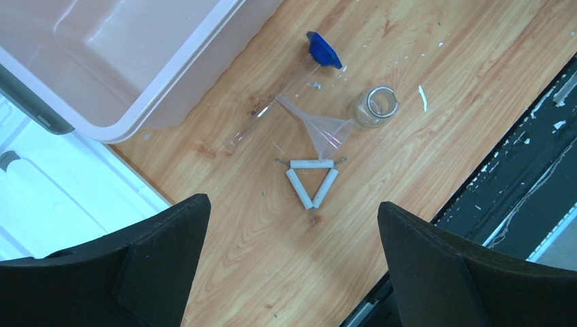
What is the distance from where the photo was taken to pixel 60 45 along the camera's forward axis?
1.103 feet

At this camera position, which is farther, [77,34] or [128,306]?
[77,34]

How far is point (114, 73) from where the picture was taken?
1.238 ft

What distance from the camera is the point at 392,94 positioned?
0.298 meters

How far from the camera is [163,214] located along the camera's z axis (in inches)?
4.45

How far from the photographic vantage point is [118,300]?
0.245ft

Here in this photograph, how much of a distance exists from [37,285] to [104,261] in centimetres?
1.8

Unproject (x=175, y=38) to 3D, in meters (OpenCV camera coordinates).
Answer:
(-0.153, -0.166, 0.378)

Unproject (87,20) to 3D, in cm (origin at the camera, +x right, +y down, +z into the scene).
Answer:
(-25.7, -18.2, 36.2)

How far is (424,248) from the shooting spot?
0.095 meters

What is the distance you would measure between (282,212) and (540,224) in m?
0.331

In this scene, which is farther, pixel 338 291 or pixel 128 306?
pixel 338 291

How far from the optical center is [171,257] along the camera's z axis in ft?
0.347

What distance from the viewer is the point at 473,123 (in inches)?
14.69

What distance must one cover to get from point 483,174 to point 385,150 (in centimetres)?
13.0

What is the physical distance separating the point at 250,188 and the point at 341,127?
14.0cm

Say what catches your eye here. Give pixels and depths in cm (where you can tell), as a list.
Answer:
- table (258, 273): 38.7 cm
- pink tub (123, 61): 38.1 cm
- small jar (375, 106): 30.2 cm
- white triangle (312, 178): 38.0 cm
- loose tube (269, 110): 38.0 cm
- clear funnel (326, 133)
